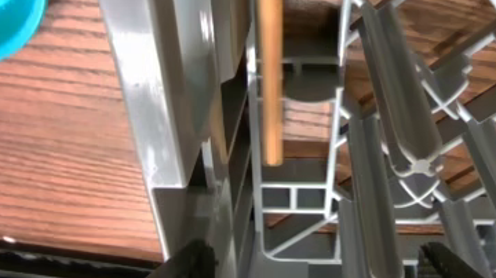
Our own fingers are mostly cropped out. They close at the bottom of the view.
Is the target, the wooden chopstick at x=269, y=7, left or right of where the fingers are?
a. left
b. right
a.

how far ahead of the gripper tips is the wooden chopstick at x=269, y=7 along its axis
3 inches

